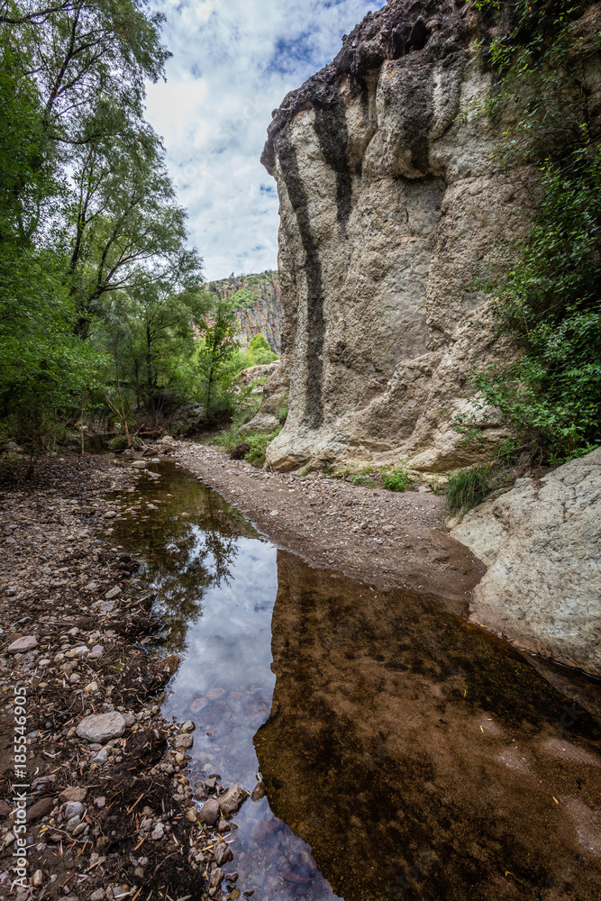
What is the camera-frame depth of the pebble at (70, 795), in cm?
203.3
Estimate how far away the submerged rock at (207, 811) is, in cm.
207.8
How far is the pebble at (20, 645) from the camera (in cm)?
311.7
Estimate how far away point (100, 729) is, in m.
2.494
